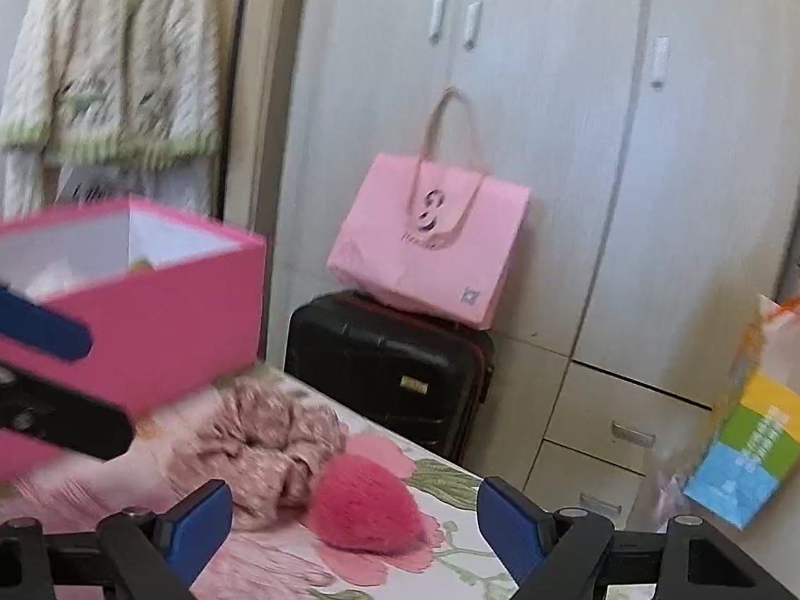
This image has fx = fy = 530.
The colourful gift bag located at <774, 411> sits 430 millimetres from the camera.
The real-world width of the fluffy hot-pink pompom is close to 62 millimetres.
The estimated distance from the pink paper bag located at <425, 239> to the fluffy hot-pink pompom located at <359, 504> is 695 millimetres.
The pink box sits 356 millimetres from the camera.
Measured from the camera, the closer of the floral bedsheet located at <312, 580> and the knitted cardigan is the floral bedsheet.
